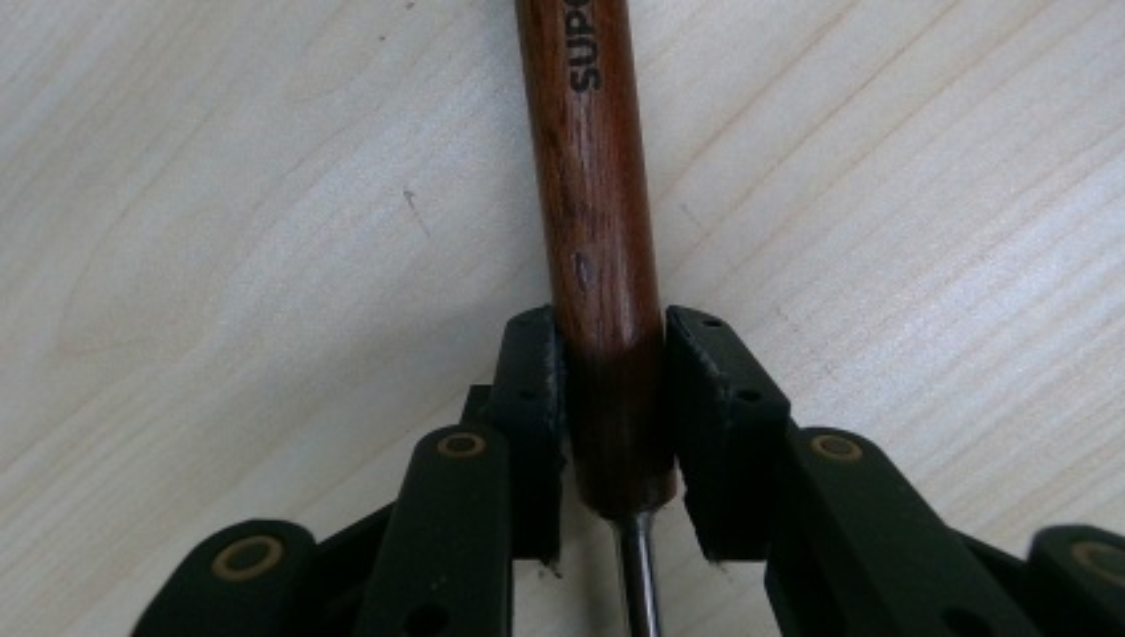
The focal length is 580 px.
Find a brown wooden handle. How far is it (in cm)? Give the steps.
Pixel: (577, 43)
Opposite edges: (549, 260), (650, 250)
Size in the image = sqrt((650 - 549)^2 + (260 - 250)^2) = 101 px
True size: about 1.4 cm
Distance from the camera = focal length * true size / size in the image = 580 * 1.4 / 101 = 8.0 cm
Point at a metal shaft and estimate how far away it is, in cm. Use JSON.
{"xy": [635, 524], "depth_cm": 8.5}
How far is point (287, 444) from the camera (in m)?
0.111
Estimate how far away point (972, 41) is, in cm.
9.9
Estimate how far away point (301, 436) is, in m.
0.111
